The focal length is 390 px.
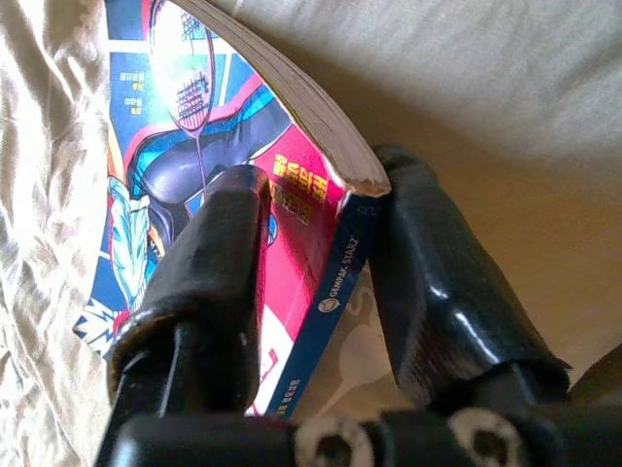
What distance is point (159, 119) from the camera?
16.3 cm

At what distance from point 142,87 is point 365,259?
138 mm

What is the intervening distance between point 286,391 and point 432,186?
0.072 meters

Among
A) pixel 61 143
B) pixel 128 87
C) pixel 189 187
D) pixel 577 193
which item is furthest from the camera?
pixel 61 143

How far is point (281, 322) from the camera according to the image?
0.106m

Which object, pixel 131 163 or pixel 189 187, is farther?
pixel 131 163

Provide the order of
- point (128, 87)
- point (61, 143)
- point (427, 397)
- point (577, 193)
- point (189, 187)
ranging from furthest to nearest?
point (61, 143) → point (128, 87) → point (189, 187) → point (577, 193) → point (427, 397)

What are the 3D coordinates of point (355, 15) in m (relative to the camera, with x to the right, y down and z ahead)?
(0.013, -0.058, 0.105)

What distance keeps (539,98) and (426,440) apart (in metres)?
0.079

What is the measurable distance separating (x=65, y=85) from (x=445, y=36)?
179 mm

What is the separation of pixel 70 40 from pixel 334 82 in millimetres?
143

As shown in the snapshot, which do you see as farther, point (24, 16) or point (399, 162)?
point (24, 16)

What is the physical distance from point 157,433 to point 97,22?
0.584 ft

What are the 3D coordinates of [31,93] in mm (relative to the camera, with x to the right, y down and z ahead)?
(-146, -72, 204)

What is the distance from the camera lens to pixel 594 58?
0.083 m

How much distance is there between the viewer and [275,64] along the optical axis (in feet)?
0.387

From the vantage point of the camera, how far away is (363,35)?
0.105 metres

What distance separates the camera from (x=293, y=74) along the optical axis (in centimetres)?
11.5

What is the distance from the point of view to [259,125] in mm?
118

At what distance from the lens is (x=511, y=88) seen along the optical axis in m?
0.091

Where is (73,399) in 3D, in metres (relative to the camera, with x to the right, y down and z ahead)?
(-0.153, 0.110, 0.252)

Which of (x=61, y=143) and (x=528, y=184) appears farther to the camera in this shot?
(x=61, y=143)

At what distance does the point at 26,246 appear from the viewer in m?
0.242
